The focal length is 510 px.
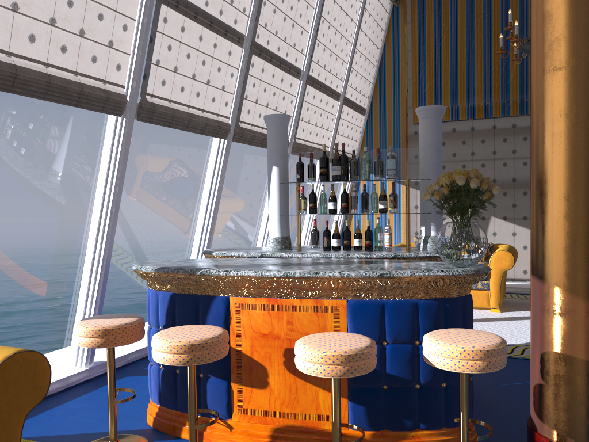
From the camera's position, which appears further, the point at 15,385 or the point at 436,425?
the point at 436,425

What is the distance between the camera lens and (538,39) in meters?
2.72

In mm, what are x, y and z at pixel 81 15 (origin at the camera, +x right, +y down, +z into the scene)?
(-1519, -1434, 3466)

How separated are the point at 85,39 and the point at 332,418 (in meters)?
2.98

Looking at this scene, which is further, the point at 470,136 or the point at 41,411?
the point at 470,136

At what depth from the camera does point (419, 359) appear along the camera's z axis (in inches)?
112

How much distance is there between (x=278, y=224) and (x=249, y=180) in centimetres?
2505

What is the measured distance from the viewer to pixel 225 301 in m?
3.02

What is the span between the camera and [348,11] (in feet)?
24.7

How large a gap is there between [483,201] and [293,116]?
13.9 feet

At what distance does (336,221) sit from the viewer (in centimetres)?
409

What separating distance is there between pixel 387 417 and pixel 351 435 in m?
0.23

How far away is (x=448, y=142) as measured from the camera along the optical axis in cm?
892

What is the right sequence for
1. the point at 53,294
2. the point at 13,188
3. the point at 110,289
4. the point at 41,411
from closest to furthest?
the point at 41,411 → the point at 13,188 → the point at 53,294 → the point at 110,289

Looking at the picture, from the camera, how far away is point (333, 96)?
7809mm

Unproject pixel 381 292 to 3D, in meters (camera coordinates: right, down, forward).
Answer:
(0.42, 0.37, 2.83)

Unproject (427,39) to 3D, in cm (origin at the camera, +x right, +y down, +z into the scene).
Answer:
(211, -324, 885)

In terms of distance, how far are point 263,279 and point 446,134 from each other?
6895 mm

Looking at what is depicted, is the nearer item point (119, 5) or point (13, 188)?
point (119, 5)

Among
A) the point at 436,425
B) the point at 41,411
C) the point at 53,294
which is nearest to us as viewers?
the point at 436,425

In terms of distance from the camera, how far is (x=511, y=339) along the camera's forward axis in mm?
5338

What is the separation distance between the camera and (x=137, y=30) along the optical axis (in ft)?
13.0

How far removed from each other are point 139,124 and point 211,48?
2190 centimetres
